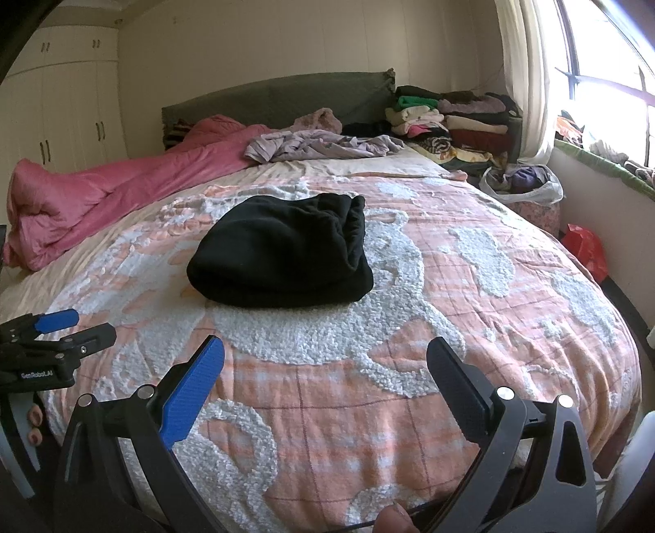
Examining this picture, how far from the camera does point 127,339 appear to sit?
0.706 ft

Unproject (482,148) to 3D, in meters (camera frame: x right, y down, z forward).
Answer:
(1.106, -0.848, 1.365)

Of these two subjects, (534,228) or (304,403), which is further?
(534,228)

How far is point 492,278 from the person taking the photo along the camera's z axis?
266 mm

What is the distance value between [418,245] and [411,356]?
0.610 feet

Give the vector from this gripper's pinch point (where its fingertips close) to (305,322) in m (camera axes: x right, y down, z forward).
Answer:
(-0.020, 0.014, 0.106)

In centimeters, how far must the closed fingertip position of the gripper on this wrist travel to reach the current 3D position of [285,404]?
8.6

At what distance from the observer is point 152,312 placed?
0.832 feet

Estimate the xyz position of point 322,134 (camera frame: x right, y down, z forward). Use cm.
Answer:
(-1.3, -67.1, 112.9)

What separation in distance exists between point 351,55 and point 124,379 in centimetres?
259.3

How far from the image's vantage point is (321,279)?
0.763ft

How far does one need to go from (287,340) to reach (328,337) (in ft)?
0.121

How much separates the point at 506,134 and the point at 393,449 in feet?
6.559

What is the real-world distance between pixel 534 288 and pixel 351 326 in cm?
25.1

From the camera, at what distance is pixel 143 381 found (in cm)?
17.9

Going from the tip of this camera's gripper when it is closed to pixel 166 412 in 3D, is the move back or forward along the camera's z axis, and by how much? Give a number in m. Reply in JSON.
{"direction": "back", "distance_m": 0.073}

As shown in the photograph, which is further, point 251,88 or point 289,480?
point 251,88

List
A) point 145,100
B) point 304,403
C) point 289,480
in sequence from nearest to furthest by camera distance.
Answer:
point 289,480 < point 304,403 < point 145,100

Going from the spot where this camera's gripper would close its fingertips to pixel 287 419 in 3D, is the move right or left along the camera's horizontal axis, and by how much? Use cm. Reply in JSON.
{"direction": "left", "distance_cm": 2.9}

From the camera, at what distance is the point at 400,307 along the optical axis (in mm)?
238

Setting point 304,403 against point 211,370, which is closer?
point 211,370

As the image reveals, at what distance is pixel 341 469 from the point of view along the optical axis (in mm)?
132

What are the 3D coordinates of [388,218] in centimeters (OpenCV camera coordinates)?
(11.1, -9.0, 42.7)

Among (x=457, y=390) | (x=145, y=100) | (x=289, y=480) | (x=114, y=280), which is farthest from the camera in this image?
(x=145, y=100)

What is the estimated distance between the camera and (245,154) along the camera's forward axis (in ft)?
3.284

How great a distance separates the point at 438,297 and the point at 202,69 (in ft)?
9.009

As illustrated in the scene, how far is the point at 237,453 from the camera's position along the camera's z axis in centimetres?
13.9
